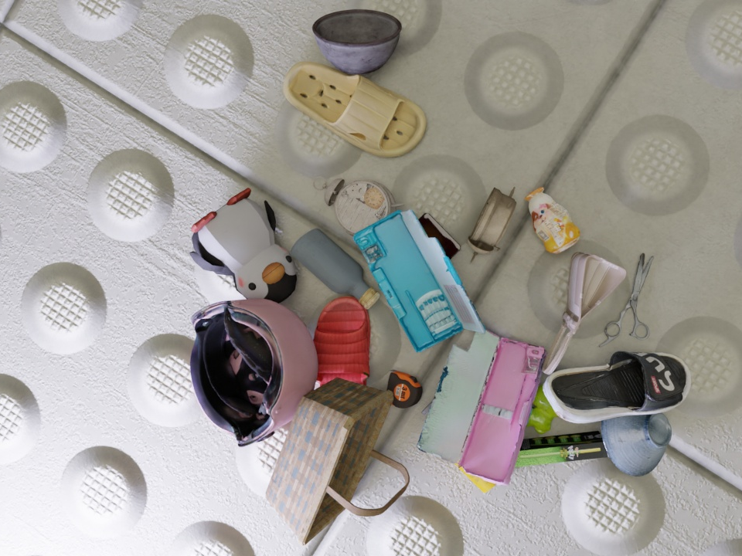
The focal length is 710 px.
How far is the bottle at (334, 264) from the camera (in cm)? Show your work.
Opposite edges: (299, 237), (376, 302)
True size ≈ 16.9 cm
Size in pixels = √((376 - 299)² + (302 - 237)²) = 101 px
Depth = focal length · true size / size in pixels = 710 · 16.9 / 101 = 118.8 cm
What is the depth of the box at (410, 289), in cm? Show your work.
Opposite edges: (383, 217), (448, 338)
True size ≈ 22.4 cm
Size in pixels = √((448 - 383)² + (338 - 217)²) = 137 px
Depth = focal length · true size / size in pixels = 710 · 22.4 / 137 = 116.1 cm
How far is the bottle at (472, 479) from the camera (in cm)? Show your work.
Opposite edges: (424, 410), (487, 493)
True size ≈ 17.3 cm
Size in pixels = √((487 - 424)² + (493 - 410)²) = 104 px
Depth = focal length · true size / size in pixels = 710 · 17.3 / 104 = 118.1 cm
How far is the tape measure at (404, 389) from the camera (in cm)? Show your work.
Opposite edges: (404, 372), (404, 408)
True size ≈ 6.2 cm
Size in pixels = 408 - 372 = 36 px
Depth = focal length · true size / size in pixels = 710 · 6.2 / 36 = 122.3 cm
